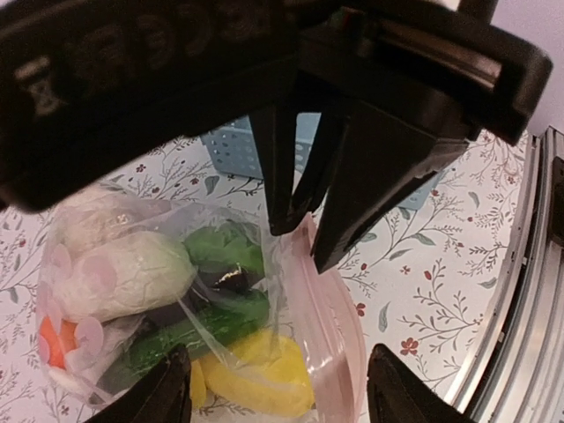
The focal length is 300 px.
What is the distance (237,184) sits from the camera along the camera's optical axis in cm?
37.7

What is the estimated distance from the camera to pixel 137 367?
0.158 m

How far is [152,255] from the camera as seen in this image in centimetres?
16.9

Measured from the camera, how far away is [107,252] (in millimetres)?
166

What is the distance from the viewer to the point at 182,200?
36.6 cm

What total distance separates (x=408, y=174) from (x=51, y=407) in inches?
14.92

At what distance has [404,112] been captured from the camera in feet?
0.199

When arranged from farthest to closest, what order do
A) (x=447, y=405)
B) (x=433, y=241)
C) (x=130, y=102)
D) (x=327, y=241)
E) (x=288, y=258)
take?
(x=433, y=241), (x=288, y=258), (x=327, y=241), (x=447, y=405), (x=130, y=102)

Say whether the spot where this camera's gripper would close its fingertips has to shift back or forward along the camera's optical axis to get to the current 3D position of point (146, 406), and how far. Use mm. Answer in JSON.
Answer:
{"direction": "back", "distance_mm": 35}

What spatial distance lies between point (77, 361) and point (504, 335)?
380mm

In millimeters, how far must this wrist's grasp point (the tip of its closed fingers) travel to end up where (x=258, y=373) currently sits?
108

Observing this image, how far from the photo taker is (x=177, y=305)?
178 mm

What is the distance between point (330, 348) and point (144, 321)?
126 millimetres

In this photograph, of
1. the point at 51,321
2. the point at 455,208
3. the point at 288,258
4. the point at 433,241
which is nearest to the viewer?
the point at 288,258

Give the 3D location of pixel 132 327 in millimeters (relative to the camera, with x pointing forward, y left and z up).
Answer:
(167, 94, -77)

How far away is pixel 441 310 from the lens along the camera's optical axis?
0.257m

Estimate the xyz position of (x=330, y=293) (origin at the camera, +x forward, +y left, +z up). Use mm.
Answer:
(122, -22, -37)

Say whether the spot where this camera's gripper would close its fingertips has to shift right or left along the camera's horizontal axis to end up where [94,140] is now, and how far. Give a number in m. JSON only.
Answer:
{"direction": "left", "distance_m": 0.021}

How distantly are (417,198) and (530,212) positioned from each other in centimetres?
18.9

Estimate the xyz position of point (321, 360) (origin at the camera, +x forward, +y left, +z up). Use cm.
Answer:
(10.2, -1.6, -5.8)

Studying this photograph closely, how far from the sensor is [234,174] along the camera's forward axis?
0.388m

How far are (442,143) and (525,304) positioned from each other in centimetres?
31.9

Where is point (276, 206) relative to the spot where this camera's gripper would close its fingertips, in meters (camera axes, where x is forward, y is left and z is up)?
(0.029, 0.002, 0.053)

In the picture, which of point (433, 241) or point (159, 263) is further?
point (433, 241)

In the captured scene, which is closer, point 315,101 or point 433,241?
point 315,101

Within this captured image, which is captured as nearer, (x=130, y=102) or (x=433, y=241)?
(x=130, y=102)

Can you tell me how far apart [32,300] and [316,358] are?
38.5cm
